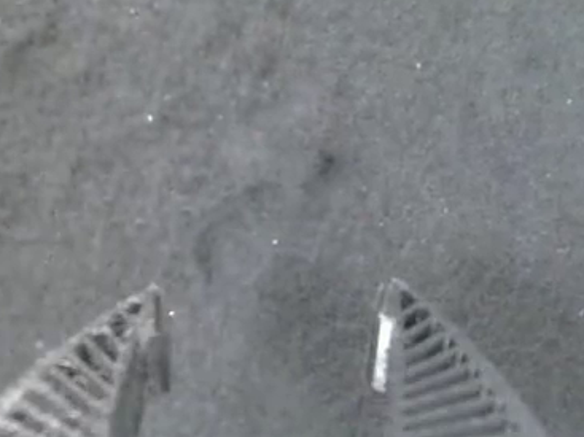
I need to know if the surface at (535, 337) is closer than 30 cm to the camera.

yes

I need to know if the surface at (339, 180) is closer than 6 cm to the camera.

no

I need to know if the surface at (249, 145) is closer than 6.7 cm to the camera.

no

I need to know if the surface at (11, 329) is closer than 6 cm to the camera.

no

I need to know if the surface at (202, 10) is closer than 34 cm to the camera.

yes

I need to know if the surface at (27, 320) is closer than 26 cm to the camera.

yes

